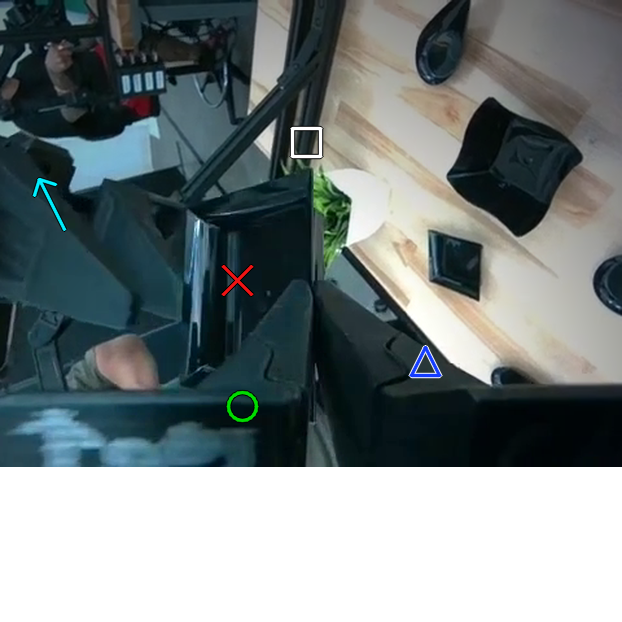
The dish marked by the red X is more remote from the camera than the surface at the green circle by 11.0 cm.
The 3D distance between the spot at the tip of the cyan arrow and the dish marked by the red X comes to 7.3 cm.
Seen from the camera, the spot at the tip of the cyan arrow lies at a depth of 13.1 cm.
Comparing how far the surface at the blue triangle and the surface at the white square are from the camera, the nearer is the surface at the blue triangle.
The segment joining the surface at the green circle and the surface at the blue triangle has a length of 4.1 cm.
